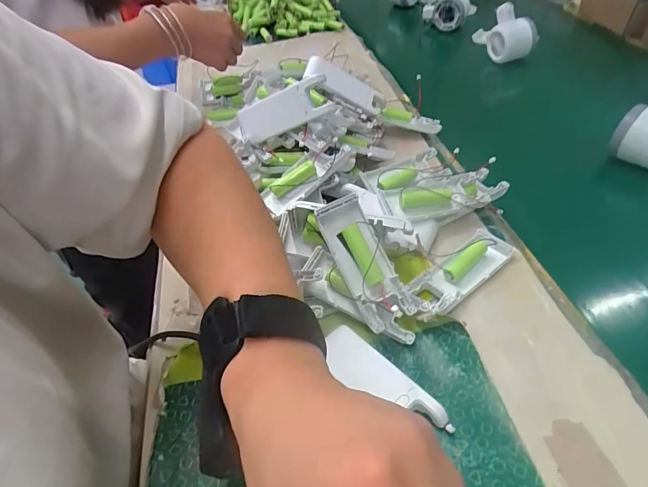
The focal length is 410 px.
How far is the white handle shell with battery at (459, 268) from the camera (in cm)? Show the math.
Edges: (417, 315), (510, 244)
Real size ~ 9.9 cm
Apparent size = sqrt((510 - 417)**2 + (315 - 244)**2) = 117 px
Depth = focal length * real size / apparent size = 410 * 9.9 / 117 = 34.7 cm
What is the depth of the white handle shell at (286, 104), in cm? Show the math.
Edges: (237, 120), (325, 79)
Real size ~ 9.9 cm
Apparent size = sqrt((325 - 237)**2 + (120 - 79)**2) = 97 px
Depth = focal length * real size / apparent size = 410 * 9.9 / 97 = 41.8 cm
